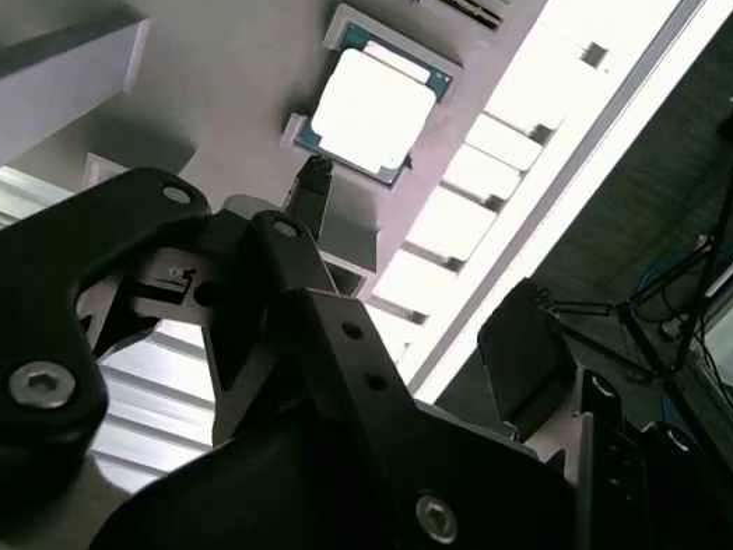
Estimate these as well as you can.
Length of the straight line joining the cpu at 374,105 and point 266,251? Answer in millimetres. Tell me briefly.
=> The real-world distance between the cpu at 374,105 and point 266,251 is approximately 145 mm.
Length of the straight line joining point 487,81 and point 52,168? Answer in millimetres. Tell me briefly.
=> The real-world distance between point 487,81 and point 52,168 is approximately 205 mm.
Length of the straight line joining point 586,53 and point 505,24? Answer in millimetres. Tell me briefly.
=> The real-world distance between point 586,53 and point 505,24 is approximately 42 mm.
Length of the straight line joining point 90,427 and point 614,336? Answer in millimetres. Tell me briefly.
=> The real-world distance between point 90,427 and point 614,336 is approximately 1402 mm.
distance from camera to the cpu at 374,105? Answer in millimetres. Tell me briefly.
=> The depth of the cpu at 374,105 is 231 mm.
